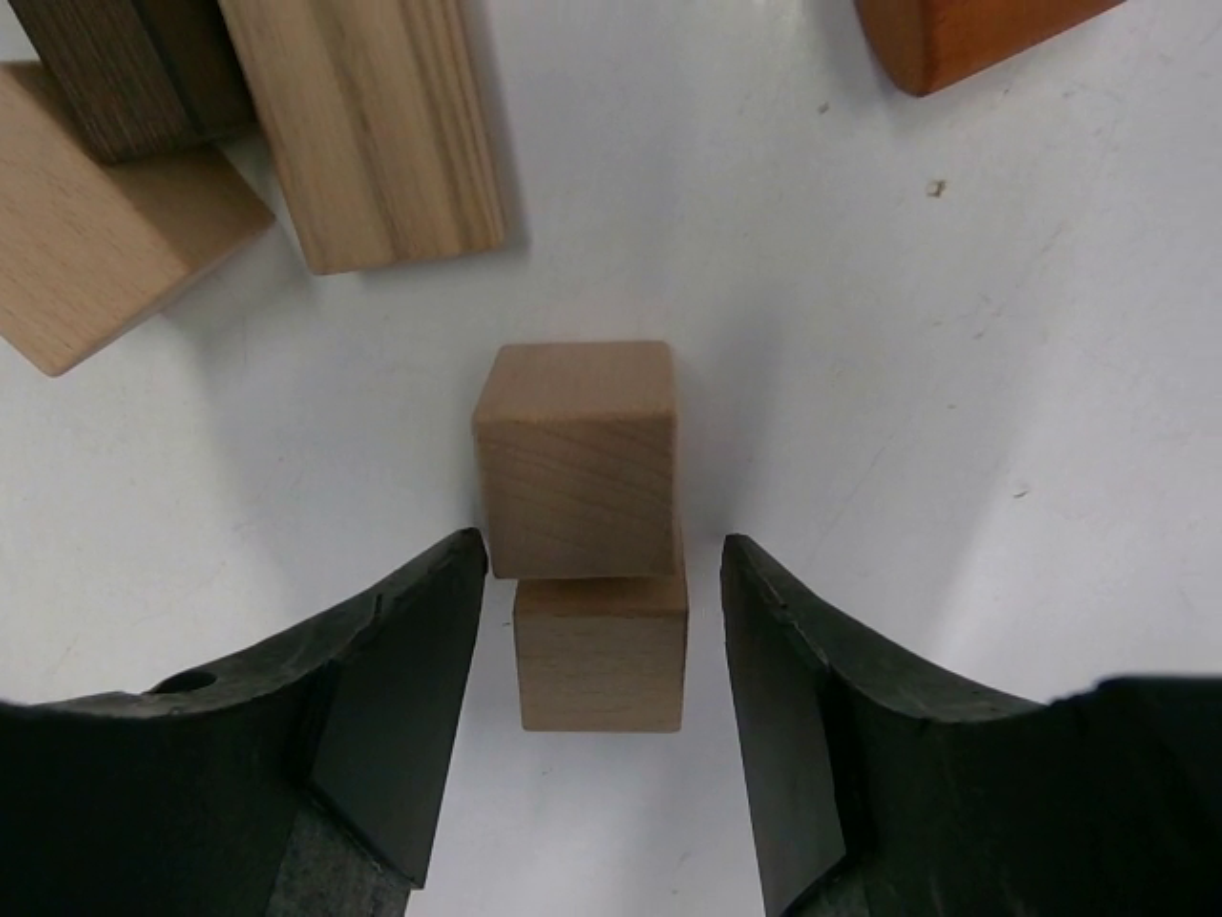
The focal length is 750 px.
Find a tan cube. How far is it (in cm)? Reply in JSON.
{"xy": [575, 419], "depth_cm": 10.9}
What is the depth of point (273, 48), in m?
0.10
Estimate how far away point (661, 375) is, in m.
0.12
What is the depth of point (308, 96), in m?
0.10
